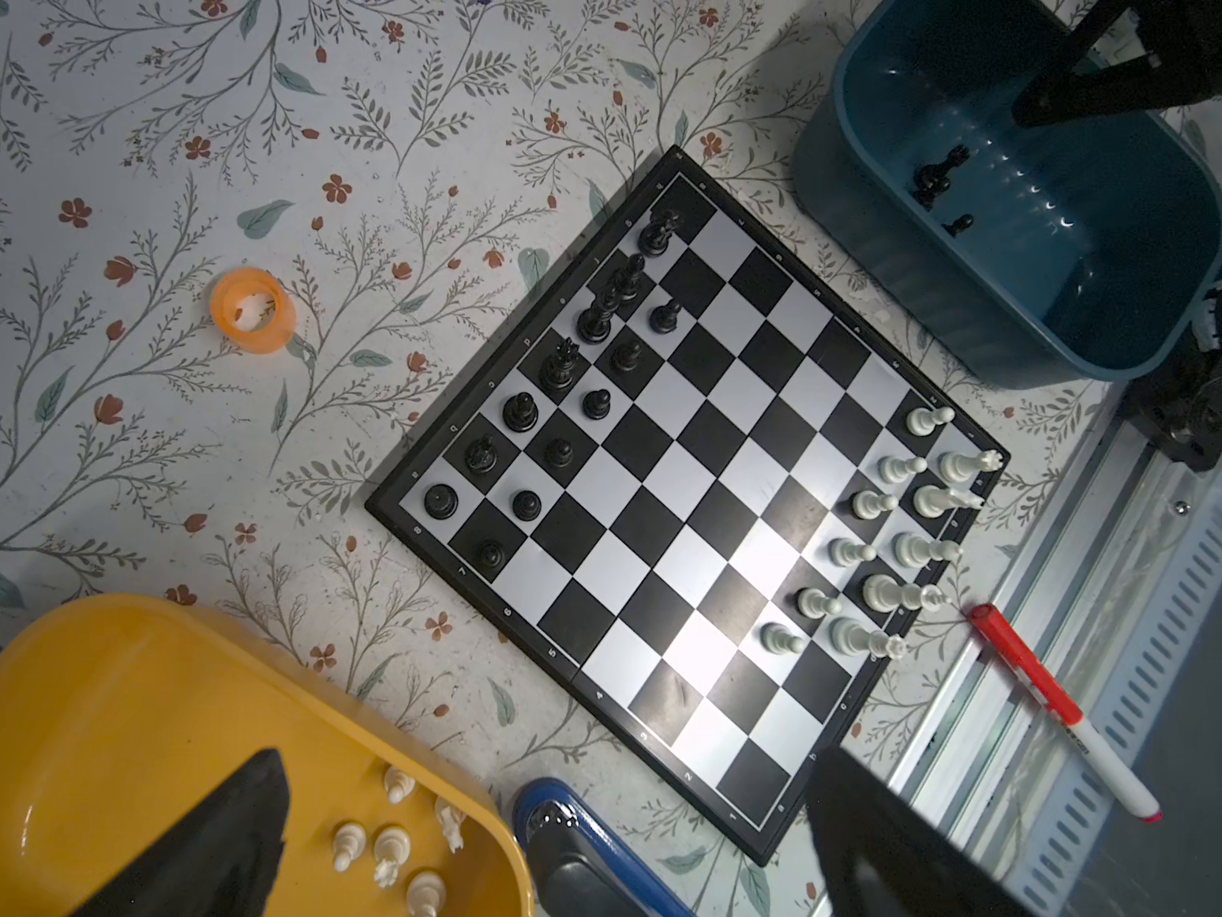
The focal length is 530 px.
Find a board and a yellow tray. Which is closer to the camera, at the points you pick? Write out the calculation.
Board: pixel (696, 505), depth ≈ 30.7 cm
Yellow tray: pixel (133, 696), depth ≈ 26.9 cm
Compare the depths: 26.9 < 30.7
Answer: yellow tray
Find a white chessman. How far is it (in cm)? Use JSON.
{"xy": [959, 465], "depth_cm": 32.2}
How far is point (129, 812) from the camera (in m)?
0.263
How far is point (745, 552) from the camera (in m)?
0.307
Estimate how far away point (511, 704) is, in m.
0.296
